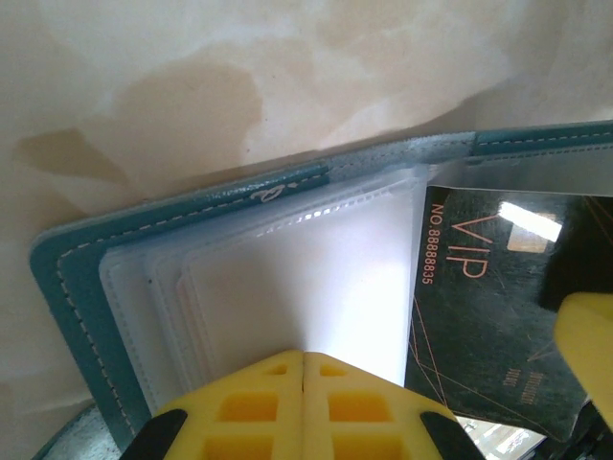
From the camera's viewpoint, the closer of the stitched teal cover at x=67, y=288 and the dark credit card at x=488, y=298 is the stitched teal cover.
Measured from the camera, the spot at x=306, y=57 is 7 centimetres away.
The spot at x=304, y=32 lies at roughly 7 centimetres from the camera.
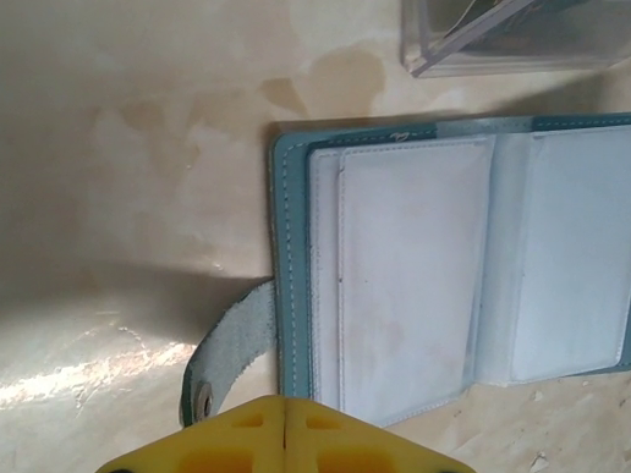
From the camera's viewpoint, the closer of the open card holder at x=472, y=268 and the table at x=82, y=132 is the table.
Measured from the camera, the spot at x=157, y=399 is 13 centimetres away.
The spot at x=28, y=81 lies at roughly 10 centimetres from the camera.
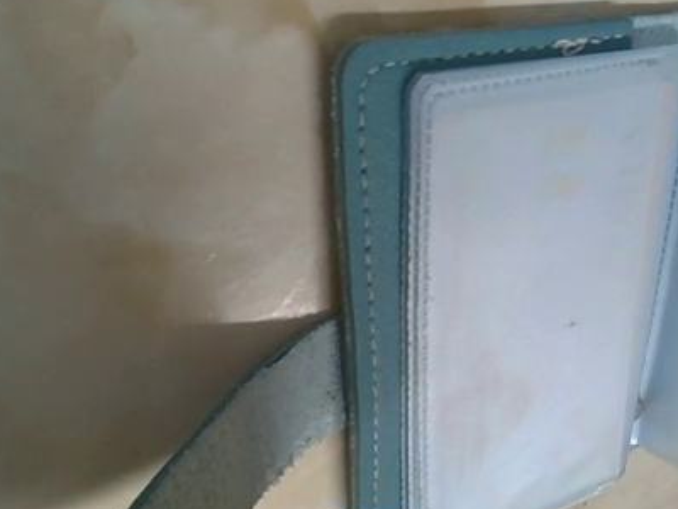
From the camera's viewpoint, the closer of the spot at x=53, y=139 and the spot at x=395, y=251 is the spot at x=53, y=139.
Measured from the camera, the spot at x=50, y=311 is 8 centimetres away.
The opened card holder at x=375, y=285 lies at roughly 10 centimetres from the camera.
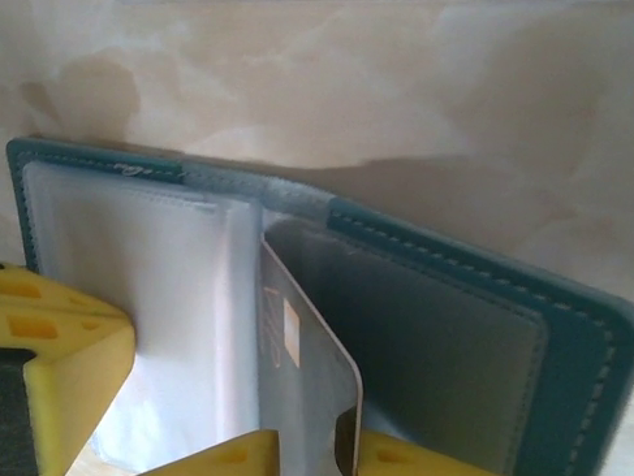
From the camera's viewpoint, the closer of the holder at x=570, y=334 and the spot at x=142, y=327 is the holder at x=570, y=334.
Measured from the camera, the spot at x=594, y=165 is 9 centimetres away.
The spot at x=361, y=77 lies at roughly 10 centimetres from the camera.
